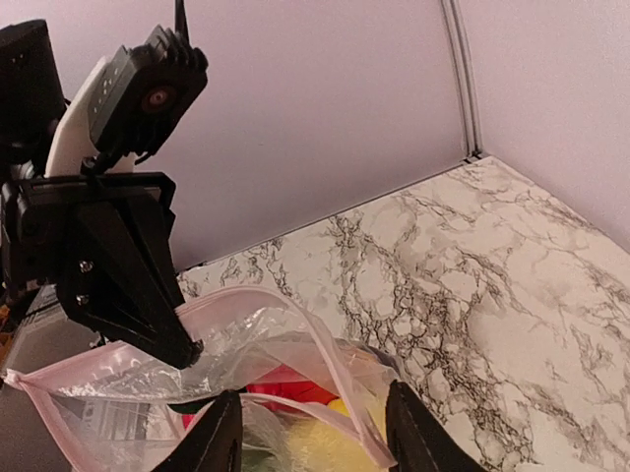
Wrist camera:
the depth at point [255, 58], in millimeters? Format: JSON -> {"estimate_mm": 530}
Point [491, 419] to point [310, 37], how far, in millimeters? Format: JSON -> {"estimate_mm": 612}
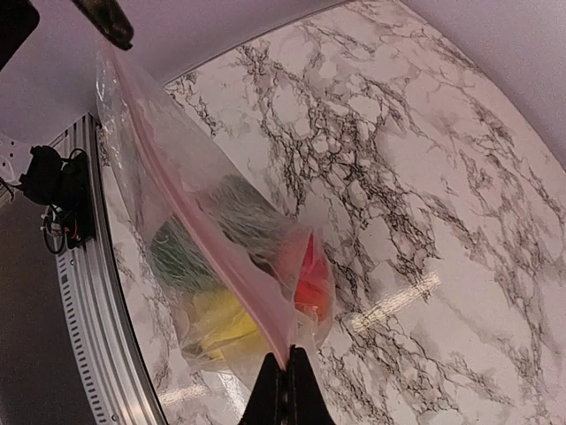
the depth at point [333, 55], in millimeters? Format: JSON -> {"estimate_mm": 487}
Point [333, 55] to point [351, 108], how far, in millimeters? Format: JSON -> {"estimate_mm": 127}
